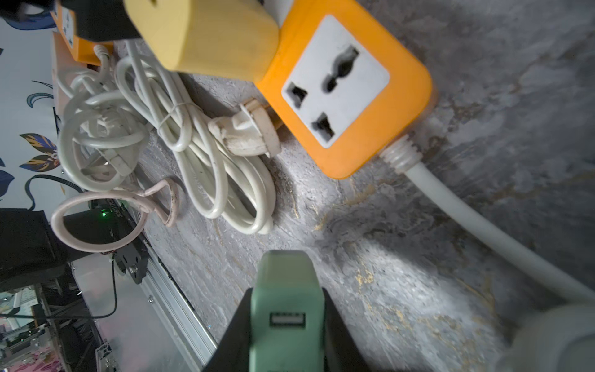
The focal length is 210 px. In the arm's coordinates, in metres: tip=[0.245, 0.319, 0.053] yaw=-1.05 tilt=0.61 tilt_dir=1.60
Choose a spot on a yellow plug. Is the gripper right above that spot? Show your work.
Yellow plug: at (218, 37)
Spot straight below the gripper: (290, 301)
Error right in the image ~ -0.018 m
Error up in the image ~ 0.099 m
Image right, in the arm's axes = (cos(yaw), sin(yaw)) = (cos(-1.05), sin(-1.05)) = (0.498, -0.867)
Image up, in the arm's axes = (-sin(yaw), cos(yaw)) = (0.867, 0.498)
Move = error right * image right + error up * image up = -0.018 * (0.498, -0.867) + 0.099 * (0.867, 0.498) = (0.077, 0.065) m
Target = tip + move = (0.245, 0.319) + (0.077, 0.065) = (0.322, 0.384) m
Distance to move = sqrt(0.077**2 + 0.065**2) = 0.101 m
Lined up (within 0.02 m)? 0.101 >= 0.02, so no
